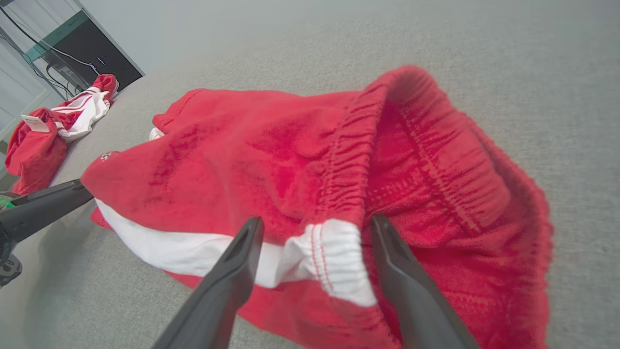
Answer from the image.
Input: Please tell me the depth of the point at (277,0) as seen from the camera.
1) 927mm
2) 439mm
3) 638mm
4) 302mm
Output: 3)
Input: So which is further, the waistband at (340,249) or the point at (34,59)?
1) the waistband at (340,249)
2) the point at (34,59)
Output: 2)
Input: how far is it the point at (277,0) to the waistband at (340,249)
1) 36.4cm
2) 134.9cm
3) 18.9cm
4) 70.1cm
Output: 4)
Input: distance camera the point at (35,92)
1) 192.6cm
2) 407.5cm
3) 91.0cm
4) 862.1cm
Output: 1)
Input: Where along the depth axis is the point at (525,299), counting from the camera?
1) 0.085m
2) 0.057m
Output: 1)
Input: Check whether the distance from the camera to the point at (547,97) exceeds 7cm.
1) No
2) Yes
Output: 2)
